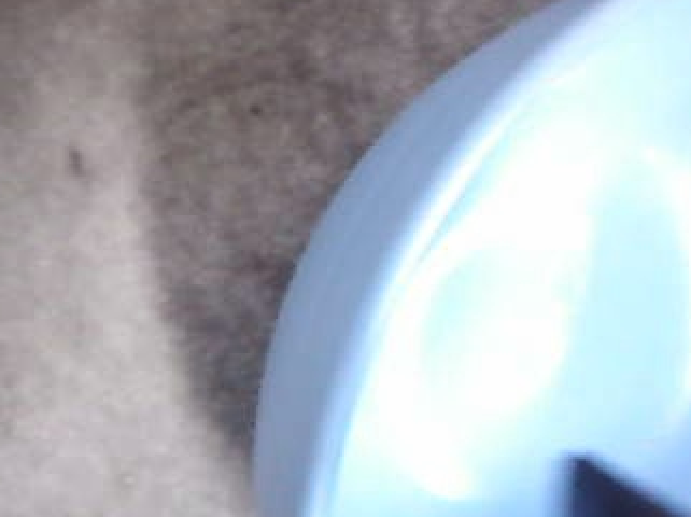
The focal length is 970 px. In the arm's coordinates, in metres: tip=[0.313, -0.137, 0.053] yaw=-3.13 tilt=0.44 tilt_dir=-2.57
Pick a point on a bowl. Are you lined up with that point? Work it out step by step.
Bowl: at (629, 339)
Going straight down, the gripper lands at: (265, 486)
Error right in the picture ≈ 0.082 m
Error up in the picture ≈ 0.006 m
Picture right, in the arm's axes = (cos(yaw), sin(yaw)) = (cos(-3.13), sin(-3.13)) = (-1.000, -0.012)
Picture up, in the arm's axes = (-sin(yaw), cos(yaw)) = (0.012, -1.000)
Move = error right * picture right + error up * picture up = 0.082 * (-1.000, -0.012) + 0.006 * (0.012, -1.000) = (-0.082, -0.007) m
New position = tip + move = (0.313, -0.137) + (-0.082, -0.007) = (0.231, -0.144) m
Distance to move = sqrt((-0.082)^2 + (-0.007)^2) = 0.082 m
Lined up (within 0.02 m)? 0.082 >= 0.02, so no
